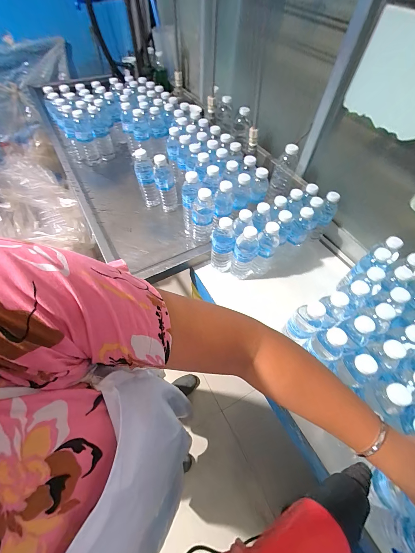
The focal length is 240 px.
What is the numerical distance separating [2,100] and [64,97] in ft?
3.333

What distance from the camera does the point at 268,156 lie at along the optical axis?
827mm

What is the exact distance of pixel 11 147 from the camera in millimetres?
1571

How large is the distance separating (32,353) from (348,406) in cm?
29.8

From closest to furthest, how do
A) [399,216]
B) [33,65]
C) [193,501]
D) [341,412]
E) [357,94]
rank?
[341,412], [357,94], [399,216], [193,501], [33,65]

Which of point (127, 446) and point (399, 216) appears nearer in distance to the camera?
point (127, 446)

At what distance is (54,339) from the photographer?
6.06 inches

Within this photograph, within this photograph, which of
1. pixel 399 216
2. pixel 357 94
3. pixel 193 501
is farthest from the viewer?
pixel 193 501

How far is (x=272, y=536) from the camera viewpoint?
0.260 meters

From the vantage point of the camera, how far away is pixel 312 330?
1.582ft

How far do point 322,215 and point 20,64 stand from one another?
214.4 centimetres

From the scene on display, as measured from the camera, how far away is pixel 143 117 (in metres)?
0.878

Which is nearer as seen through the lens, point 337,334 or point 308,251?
point 337,334

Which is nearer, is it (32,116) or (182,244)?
(182,244)

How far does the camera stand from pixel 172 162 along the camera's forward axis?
2.711ft

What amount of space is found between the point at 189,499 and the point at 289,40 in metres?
1.933

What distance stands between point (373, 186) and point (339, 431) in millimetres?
894

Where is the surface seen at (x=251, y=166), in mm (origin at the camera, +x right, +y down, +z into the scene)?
(125, -315, 689)

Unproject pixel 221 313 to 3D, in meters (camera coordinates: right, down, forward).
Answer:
(0.016, 0.041, 0.261)

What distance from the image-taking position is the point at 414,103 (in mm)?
603

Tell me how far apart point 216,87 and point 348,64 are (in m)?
0.455

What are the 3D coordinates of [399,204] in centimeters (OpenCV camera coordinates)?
(71.1, -26.6, 88.8)

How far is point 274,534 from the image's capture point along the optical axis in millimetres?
263
